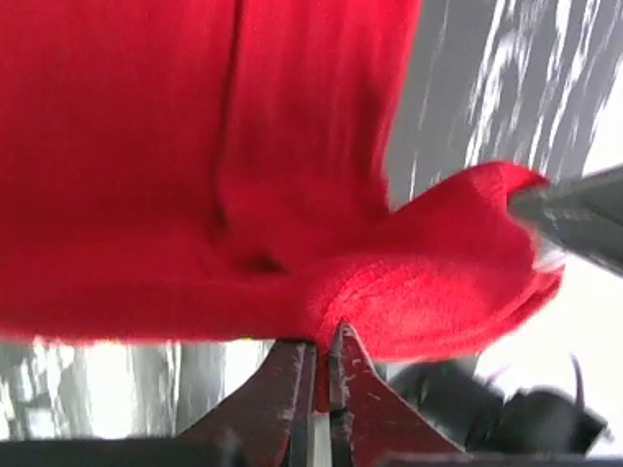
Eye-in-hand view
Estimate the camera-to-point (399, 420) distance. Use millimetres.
85
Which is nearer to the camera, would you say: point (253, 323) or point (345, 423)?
point (345, 423)
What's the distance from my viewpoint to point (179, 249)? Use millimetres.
234
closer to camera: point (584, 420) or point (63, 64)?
point (63, 64)
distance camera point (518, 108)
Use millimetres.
482
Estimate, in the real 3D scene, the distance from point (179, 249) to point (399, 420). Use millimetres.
161
